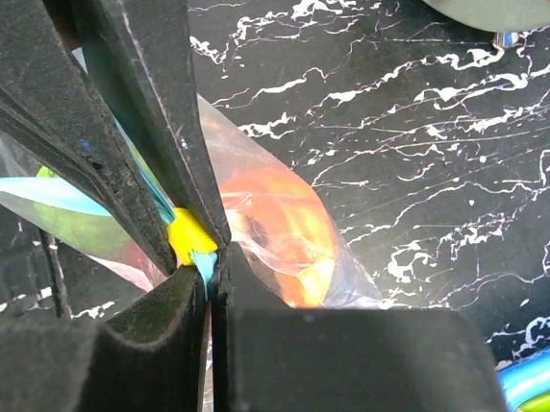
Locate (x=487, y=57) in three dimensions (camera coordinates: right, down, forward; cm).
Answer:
(23.0, -16.3, 47.3)

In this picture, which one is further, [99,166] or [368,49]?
[368,49]

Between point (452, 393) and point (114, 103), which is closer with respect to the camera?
point (452, 393)

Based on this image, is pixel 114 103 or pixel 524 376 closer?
pixel 114 103

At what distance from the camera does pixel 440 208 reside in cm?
42.7

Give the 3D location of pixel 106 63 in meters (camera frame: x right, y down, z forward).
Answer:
(-0.042, -0.035, 0.099)

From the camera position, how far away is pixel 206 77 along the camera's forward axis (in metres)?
0.47

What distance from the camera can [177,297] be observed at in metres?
0.09

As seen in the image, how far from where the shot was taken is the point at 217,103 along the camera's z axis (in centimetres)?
45.7

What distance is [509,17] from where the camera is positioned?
0.42 meters

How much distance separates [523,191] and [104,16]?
44.9 centimetres

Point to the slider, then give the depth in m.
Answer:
(189, 234), 0.113 m

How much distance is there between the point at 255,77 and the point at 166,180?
378 millimetres

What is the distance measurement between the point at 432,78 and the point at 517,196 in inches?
5.92

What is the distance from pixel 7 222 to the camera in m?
0.42

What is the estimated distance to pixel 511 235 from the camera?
0.42 m

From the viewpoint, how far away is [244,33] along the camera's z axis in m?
0.48

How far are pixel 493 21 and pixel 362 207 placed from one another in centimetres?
22.8
